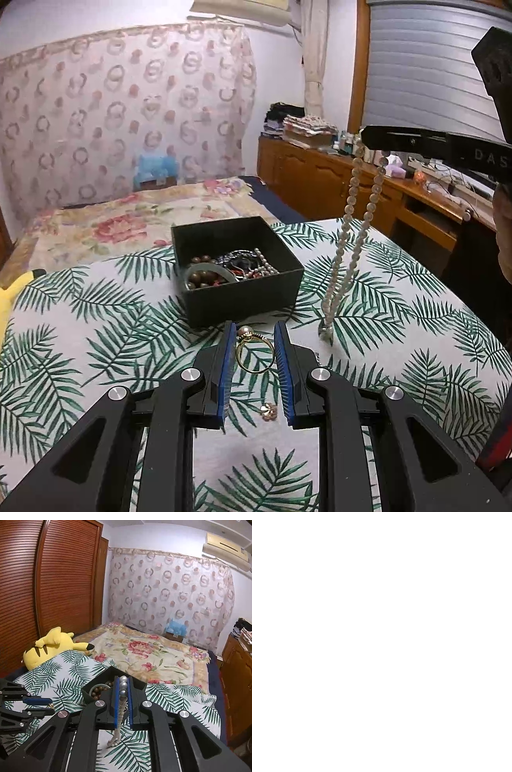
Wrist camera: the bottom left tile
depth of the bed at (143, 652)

about 114.0 cm

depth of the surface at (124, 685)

about 10.5 cm

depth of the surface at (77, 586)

about 106.4 cm

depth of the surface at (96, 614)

about 152.2 cm

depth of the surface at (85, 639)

about 110.3 cm

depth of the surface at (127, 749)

about 19.5 cm

